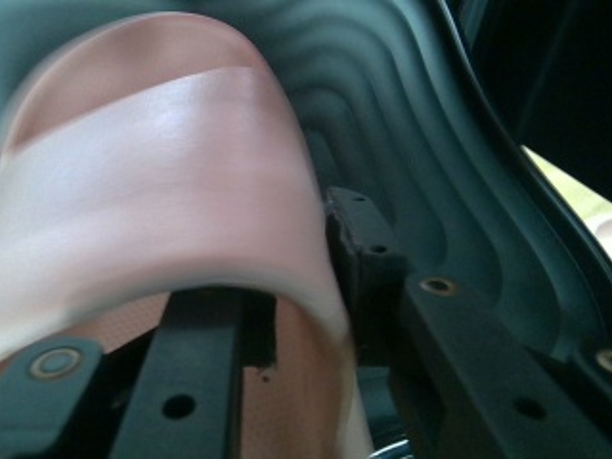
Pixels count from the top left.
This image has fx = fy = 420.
Query: If I'm looking through this camera, how far away is the spot at column 88, row 358? I need it in m.
Result: 0.06
Query: If I'm looking through this camera, how far away is the spot at column 565, row 295? I need it in m.
Result: 0.20
Query: If I'm looking through this camera, how far away is the spot at column 213, row 320? I need it in m.
Result: 0.07
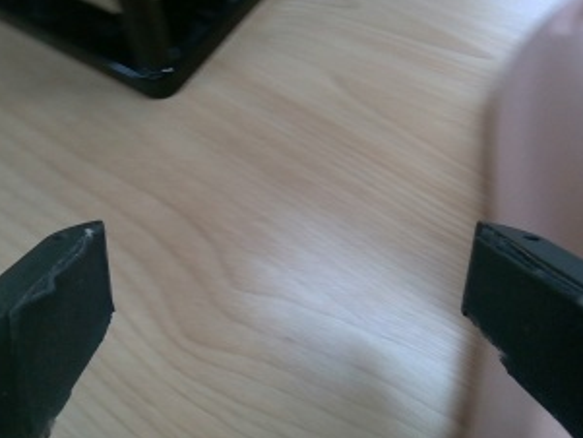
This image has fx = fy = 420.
Query: If I'm looking through this camera, how far away is the spot at column 543, row 392? I need it in m.
Result: 0.08
Query: If I'm looking through this camera, how far away is the spot at column 308, row 278? I need it in m.
Result: 0.16
Query: If I'm looking through this camera, how far away is the spot at column 320, row 336? I need it in m.
Result: 0.15
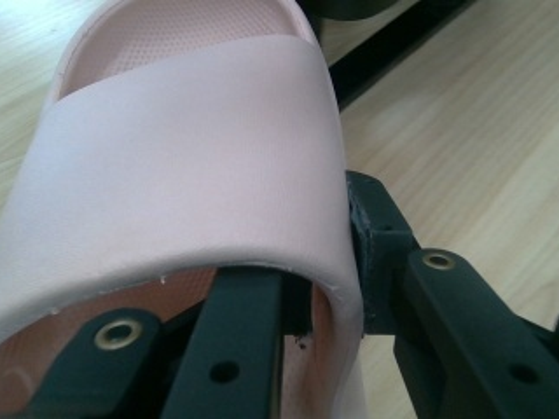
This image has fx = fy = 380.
Query: If I'm looking through this camera, how far away is the pink slipper at column 191, row 164? I need it in m.
Result: 0.09
Query: If I'm looking through this camera, how far away is the spot at column 500, row 58? I need it in m.
Result: 0.29
Query: If I'm looking through this camera, how far away is the spot at column 537, row 137? I need it in m.
Result: 0.26
